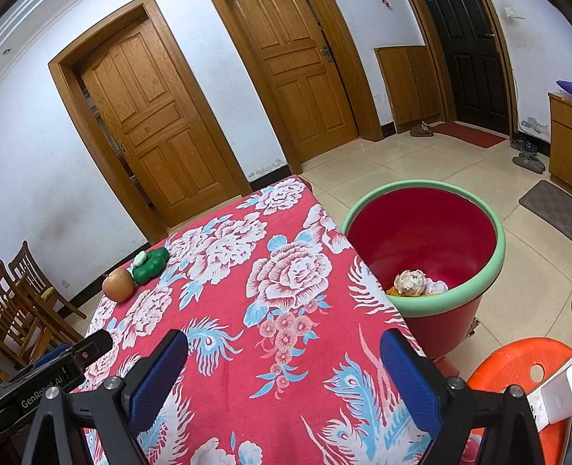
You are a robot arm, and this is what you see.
### farther from camera: the bin at <423, 259> than pixel <410, 450>?
[A] No [B] Yes
[B] Yes

### Distance from camera to pixel <256, 155>: does it exceed 300 cm?
[A] Yes [B] No
[B] No

### what depth is pixel <327, 283> at
[A] 53.0 cm [B] 26.9 cm
[B] 26.9 cm

### From this vantage point, how far off is pixel <161, 398>?
[A] 7.3 cm [B] 12.7 cm [C] 22.0 cm
[A] 7.3 cm

### Is the gap between the camera and pixel <298, 147> smaller than 90 cm?
[A] No [B] Yes
[A] No

### What's the distance to pixel <150, 181> from the camera position?
[A] 200.2 cm [B] 293.3 cm
[A] 200.2 cm

### How far back from the lens is pixel <360, 99>?
[A] 200.5 cm [B] 404.7 cm
[A] 200.5 cm

